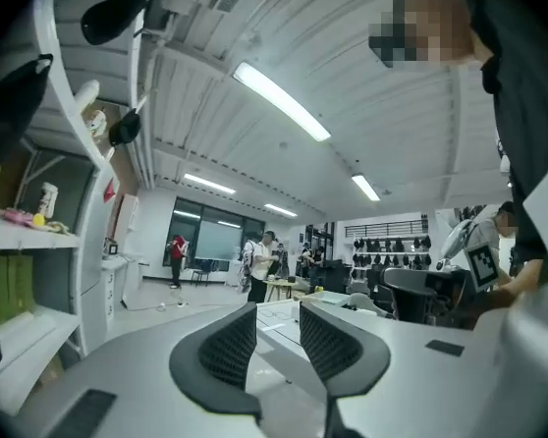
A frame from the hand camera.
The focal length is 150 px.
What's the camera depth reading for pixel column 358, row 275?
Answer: About 3.66 m
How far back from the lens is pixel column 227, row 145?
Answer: About 2.55 m
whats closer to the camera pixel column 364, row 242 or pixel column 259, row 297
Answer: Pixel column 259, row 297
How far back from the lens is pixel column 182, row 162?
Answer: About 3.13 m
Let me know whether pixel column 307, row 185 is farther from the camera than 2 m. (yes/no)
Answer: Yes
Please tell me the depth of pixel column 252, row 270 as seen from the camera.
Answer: About 2.41 m
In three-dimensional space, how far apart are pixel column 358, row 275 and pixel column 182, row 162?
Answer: About 5.46 m
